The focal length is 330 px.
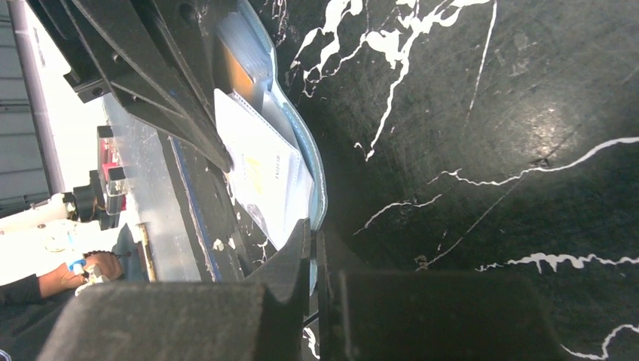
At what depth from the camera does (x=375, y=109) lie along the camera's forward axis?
13.4 centimetres

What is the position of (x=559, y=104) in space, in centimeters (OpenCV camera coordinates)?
(6.4, -2.1, 8.6)

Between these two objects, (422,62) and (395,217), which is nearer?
(422,62)

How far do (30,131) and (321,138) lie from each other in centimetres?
249.8

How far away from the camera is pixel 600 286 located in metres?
0.09

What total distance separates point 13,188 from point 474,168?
246.4 centimetres

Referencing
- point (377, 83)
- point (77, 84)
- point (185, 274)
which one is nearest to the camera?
point (377, 83)

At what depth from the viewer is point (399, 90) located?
0.12m

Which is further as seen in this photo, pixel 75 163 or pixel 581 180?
pixel 75 163

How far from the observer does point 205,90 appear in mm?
167

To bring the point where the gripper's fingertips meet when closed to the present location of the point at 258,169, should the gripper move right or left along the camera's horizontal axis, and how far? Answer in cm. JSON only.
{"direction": "left", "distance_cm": 2.3}

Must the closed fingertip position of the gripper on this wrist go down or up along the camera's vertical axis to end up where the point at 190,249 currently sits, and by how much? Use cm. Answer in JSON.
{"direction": "down", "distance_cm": 6.2}

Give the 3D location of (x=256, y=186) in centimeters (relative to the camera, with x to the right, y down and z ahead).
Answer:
(-3.3, 0.1, 17.1)

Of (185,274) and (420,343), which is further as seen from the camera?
(185,274)

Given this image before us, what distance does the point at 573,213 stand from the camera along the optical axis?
0.09 m

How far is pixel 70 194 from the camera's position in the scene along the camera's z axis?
3.067 feet

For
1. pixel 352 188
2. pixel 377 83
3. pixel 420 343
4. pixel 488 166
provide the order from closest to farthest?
1. pixel 420 343
2. pixel 488 166
3. pixel 377 83
4. pixel 352 188

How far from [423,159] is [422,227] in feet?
0.09

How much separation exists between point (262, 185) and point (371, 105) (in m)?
0.07

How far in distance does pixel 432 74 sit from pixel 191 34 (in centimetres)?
11.9

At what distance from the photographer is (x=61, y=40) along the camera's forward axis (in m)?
0.16

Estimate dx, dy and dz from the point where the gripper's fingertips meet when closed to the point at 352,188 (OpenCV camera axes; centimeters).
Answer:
(2.3, -1.5, 0.5)

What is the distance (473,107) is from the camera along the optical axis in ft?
0.34

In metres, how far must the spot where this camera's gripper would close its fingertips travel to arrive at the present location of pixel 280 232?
0.03

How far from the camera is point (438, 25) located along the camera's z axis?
107 millimetres

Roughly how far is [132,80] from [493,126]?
0.589ft

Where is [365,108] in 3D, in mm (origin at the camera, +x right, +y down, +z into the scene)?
(19, -32, 139)
